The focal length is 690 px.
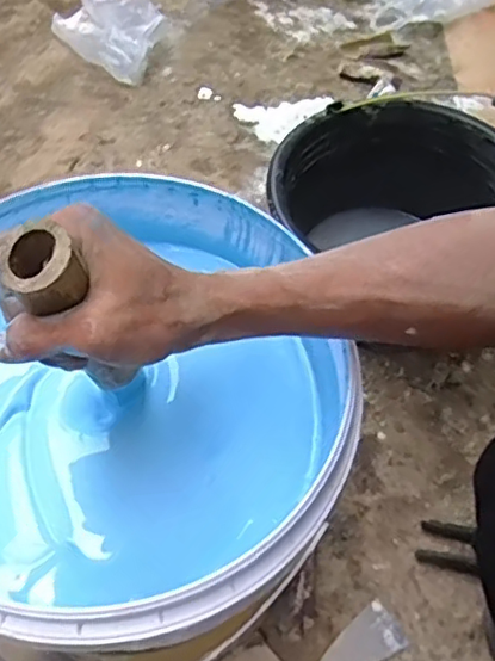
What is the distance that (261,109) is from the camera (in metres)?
1.111

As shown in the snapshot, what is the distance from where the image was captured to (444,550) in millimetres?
724

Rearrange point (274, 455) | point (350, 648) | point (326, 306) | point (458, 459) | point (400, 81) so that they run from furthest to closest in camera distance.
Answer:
point (400, 81) → point (458, 459) → point (350, 648) → point (274, 455) → point (326, 306)

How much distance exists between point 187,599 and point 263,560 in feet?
0.145

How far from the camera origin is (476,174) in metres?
0.818

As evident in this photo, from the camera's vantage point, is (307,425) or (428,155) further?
(428,155)

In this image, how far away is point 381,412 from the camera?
811 millimetres

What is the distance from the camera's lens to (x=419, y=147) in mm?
834

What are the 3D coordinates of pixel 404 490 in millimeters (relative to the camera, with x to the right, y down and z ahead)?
(171, 174, 763)

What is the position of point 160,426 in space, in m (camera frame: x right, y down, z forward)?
(-0.062, 0.068, 0.491)

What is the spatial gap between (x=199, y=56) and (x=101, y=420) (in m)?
0.874

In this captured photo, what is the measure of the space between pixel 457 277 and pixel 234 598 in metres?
0.202

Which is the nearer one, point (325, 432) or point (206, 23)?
point (325, 432)

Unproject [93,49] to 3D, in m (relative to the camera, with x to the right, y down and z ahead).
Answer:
(-0.256, -0.467, 1.128)

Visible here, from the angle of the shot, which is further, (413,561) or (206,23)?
(206,23)

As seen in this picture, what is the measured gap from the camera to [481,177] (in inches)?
32.11

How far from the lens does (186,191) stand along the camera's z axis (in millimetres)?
502

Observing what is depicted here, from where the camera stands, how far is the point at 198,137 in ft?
3.482

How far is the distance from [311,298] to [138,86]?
0.881 metres

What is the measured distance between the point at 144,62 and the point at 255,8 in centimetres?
28.4

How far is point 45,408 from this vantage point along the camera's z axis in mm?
488

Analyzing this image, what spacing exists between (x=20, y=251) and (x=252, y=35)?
1.038 metres

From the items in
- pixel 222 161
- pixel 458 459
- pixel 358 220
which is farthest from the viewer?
pixel 222 161
